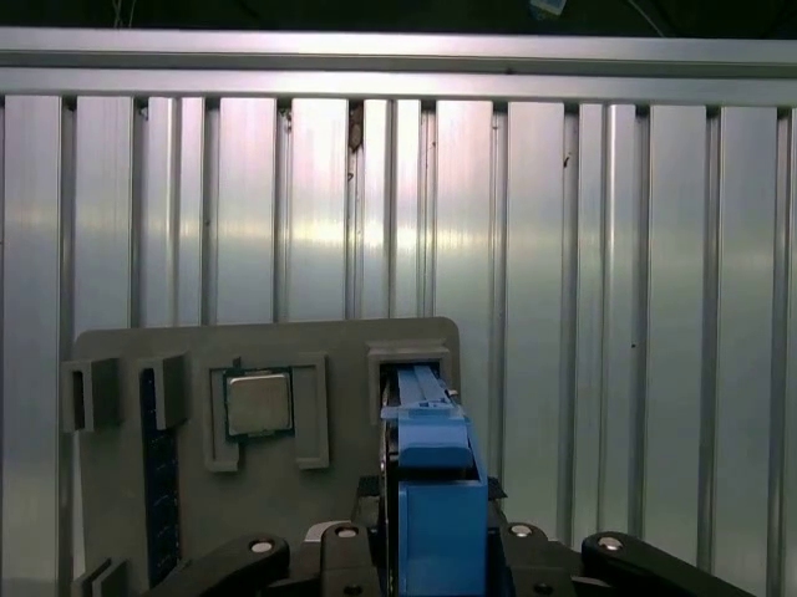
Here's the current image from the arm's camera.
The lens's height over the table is 27.4cm.
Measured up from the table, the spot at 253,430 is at 1.9cm.
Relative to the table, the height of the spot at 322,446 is 1.8cm.
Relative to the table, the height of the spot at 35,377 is 0.0cm.
